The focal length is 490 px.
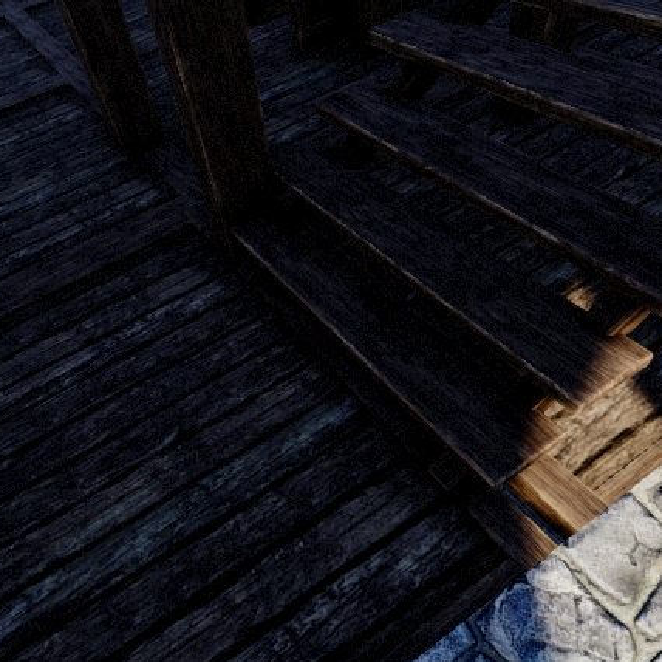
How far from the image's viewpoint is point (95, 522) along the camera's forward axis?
196cm

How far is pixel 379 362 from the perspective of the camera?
203 cm

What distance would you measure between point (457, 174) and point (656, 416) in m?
1.31

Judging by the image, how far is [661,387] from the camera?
2.26 meters

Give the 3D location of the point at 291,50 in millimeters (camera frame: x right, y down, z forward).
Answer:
(-415, -2632, 5118)

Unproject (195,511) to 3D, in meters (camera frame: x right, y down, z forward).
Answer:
(-0.58, 0.77, 1.97)

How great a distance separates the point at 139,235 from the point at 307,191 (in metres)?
1.34

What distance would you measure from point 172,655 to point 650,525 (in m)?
1.78

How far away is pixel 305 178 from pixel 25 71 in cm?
476

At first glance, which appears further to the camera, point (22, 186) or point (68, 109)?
point (68, 109)

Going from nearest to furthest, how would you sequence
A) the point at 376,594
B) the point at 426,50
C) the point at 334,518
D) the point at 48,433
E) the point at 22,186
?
1. the point at 376,594
2. the point at 334,518
3. the point at 48,433
4. the point at 426,50
5. the point at 22,186

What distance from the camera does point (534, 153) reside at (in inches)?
140

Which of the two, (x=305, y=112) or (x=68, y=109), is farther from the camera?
(x=68, y=109)

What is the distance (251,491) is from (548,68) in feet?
6.92

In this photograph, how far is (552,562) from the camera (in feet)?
5.71

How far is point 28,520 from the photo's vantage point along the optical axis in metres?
1.98

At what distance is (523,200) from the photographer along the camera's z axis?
2046 mm

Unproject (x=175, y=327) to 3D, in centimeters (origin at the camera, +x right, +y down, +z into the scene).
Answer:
(-88, -1, 274)

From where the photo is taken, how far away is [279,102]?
14.5 ft

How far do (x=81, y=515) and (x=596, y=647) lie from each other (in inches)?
78.7

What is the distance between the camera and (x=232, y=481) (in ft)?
6.75

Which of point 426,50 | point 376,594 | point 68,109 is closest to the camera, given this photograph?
point 376,594

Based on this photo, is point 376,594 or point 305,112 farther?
point 305,112
